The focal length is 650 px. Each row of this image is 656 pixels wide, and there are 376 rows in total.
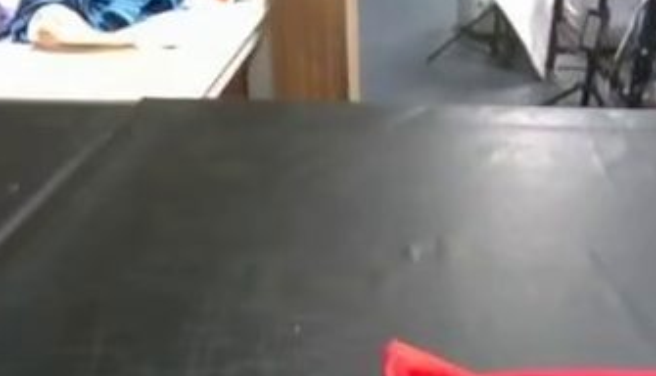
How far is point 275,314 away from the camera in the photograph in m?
0.305

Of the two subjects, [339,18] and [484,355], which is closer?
[484,355]

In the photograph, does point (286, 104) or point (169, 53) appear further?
point (169, 53)

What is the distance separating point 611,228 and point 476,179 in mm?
94

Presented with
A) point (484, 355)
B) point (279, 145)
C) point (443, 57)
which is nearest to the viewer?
point (484, 355)

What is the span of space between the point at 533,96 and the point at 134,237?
8.749ft

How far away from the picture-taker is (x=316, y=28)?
101.6 cm

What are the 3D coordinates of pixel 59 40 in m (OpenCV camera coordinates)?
(-0.279, -0.152, 0.705)

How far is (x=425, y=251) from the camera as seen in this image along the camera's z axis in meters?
0.350

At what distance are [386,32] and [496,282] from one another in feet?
11.696

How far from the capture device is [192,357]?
28.0cm

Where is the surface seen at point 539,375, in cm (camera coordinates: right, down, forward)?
(8.9, 7.9, 26.0)

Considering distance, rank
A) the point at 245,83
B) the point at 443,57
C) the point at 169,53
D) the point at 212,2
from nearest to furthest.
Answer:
the point at 169,53
the point at 212,2
the point at 245,83
the point at 443,57

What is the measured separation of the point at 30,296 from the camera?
1.064 feet

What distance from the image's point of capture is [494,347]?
0.278m

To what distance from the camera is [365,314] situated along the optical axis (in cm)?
30.3

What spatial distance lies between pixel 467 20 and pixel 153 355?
3639 millimetres

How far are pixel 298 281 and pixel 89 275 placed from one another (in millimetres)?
109

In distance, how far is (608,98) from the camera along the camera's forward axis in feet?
8.081

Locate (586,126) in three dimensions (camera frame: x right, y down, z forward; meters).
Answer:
(0.201, -0.048, 0.494)

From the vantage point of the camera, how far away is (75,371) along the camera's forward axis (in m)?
0.275

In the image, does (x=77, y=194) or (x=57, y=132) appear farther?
(x=57, y=132)

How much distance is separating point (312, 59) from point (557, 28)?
92.96 inches
